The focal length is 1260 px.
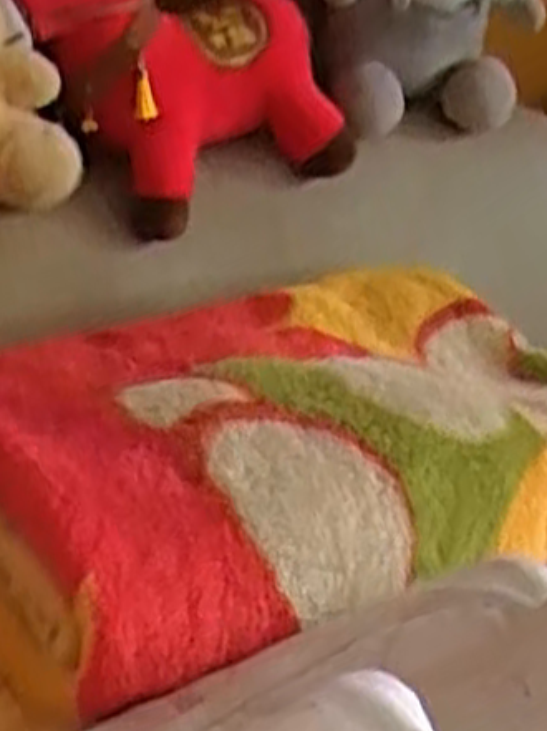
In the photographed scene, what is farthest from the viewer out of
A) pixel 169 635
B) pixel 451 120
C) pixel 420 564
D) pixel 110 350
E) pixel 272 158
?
pixel 451 120

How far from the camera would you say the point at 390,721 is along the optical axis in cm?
37.9

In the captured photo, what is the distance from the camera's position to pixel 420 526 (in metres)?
0.637

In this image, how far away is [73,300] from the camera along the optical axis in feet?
2.723

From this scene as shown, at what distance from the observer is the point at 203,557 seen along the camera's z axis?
56.4cm

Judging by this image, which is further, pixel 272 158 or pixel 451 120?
pixel 451 120

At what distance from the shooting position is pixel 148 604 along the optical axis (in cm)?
53.9

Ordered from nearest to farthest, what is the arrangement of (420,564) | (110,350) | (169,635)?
(169,635)
(420,564)
(110,350)

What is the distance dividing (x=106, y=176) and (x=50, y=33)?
0.094 meters

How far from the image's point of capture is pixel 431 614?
55.5 cm

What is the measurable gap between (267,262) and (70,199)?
15.7 cm

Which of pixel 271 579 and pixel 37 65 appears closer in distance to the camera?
pixel 271 579

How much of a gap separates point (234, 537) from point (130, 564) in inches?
2.23

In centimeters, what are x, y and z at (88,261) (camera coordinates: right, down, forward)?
(-12.2, -6.9, 83.4)

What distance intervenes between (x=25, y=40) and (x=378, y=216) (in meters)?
0.295

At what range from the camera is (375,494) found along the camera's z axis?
629 mm

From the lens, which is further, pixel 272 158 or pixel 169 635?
pixel 272 158

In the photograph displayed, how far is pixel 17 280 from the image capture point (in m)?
0.809

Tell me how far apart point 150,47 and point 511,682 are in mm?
480

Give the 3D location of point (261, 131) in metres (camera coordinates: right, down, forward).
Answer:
(-0.010, -0.161, 0.898)

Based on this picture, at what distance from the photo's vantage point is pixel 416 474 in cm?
64.8

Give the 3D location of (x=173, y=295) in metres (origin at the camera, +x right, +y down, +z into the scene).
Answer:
(-0.069, -0.047, 0.866)

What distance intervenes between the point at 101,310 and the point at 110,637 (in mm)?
351
